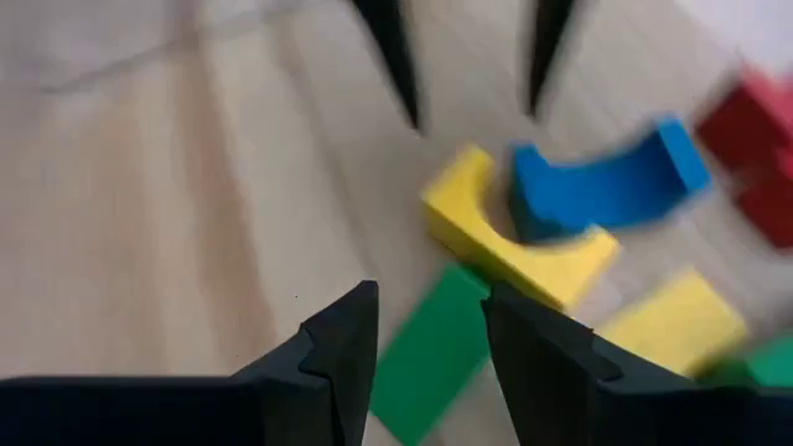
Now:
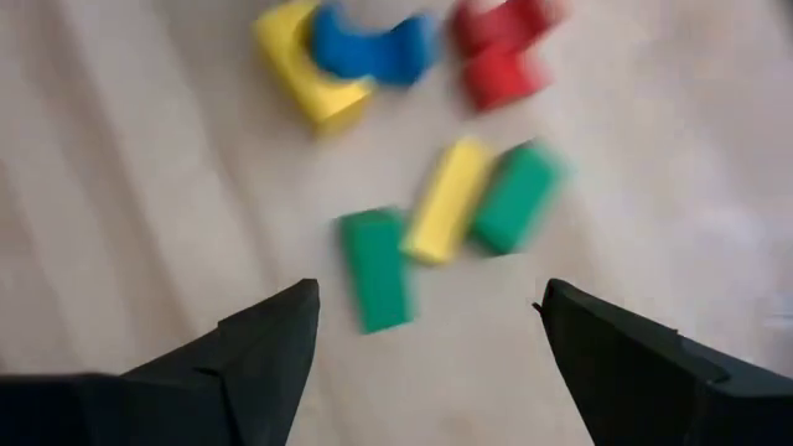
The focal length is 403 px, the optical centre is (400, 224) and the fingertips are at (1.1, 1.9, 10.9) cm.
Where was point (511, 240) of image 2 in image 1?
out of view
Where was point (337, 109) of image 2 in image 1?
[576, 283]
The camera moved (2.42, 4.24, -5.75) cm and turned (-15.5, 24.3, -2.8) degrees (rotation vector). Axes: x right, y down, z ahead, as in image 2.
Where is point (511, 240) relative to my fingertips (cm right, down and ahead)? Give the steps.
In image 1: out of view, so can't triangulate
Estimated depth ~ 21.1 cm
Right of the camera = (x - centre x) * depth / focal length = (511 - 400) * 21.1 / 403 = 5.8 cm
Down from the camera = (y - centre y) * depth / focal length = (240 - 224) * 21.1 / 403 = 0.8 cm
Offset = (right, down, depth) - fingertips = (5.8, 0.8, 21.1) - (1.1, 1.9, 10.9) = (4.7, -1.1, 10.2) cm
Between the fingers? no
